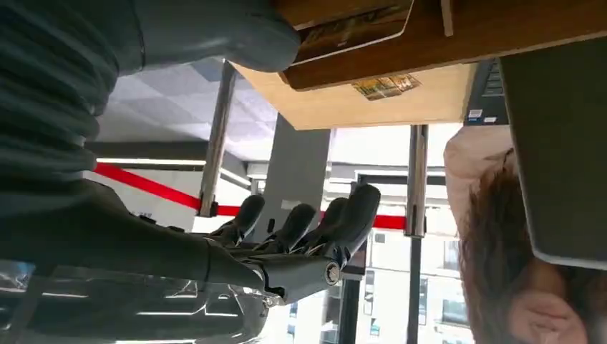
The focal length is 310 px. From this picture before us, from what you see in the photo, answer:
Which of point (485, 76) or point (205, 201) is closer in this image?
point (485, 76)

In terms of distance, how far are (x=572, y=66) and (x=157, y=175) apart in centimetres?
346.0

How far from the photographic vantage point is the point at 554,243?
0.137 meters

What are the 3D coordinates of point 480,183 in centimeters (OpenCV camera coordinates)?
(42.1, 2.3, 73.3)

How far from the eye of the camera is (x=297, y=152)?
3.497 ft

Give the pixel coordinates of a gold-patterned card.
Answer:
(351, 29)

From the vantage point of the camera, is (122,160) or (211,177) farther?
(122,160)

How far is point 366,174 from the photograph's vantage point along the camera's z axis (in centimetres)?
333.3

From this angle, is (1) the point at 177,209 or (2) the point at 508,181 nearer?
(2) the point at 508,181

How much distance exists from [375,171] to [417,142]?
2.287 meters

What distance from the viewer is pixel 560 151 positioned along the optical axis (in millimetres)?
154

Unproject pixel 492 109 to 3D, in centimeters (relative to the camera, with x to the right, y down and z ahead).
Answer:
(27.3, -9.4, 44.4)

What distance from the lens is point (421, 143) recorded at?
41.47 inches

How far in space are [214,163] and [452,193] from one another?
38.64 inches

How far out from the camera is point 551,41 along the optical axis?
0.129 metres

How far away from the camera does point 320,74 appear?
18.8 cm

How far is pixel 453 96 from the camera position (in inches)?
17.73

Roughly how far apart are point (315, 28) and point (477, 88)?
0.321m
